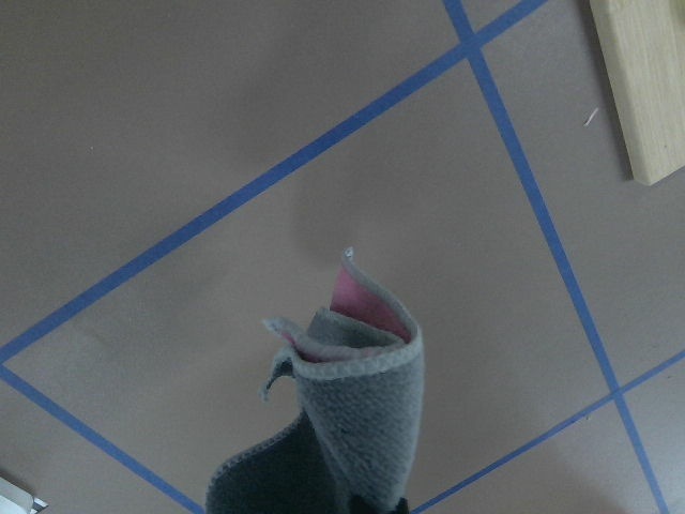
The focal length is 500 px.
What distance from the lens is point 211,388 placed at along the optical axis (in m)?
0.397

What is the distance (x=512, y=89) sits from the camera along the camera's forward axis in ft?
1.111

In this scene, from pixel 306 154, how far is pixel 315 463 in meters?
0.209

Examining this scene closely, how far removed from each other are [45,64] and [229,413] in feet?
0.928

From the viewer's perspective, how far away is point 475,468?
20.32 inches

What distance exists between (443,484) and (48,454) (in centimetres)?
36.9

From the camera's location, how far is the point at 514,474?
536 mm

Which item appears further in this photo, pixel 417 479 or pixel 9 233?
pixel 417 479

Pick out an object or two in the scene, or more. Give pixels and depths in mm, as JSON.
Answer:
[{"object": "cloth", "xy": [343, 429], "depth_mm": 148}]

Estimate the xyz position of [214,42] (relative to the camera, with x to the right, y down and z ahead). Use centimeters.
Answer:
(-7.4, -12.5, 28.7)

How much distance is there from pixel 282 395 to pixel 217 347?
74 mm

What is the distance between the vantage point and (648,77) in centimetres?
33.9

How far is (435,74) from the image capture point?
1.060ft

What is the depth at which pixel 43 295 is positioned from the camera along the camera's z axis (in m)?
0.333

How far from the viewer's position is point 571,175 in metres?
0.379

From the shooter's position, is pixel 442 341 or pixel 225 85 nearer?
pixel 225 85

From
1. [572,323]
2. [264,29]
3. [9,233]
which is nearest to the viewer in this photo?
[264,29]

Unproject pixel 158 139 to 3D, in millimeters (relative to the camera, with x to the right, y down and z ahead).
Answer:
(-113, -74, 305)
